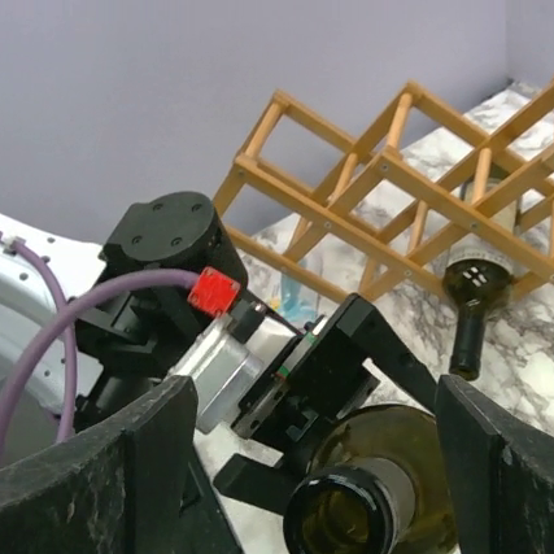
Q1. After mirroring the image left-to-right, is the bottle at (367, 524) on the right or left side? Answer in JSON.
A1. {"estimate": "left"}

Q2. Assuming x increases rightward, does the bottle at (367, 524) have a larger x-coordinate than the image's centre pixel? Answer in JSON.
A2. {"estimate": "yes"}

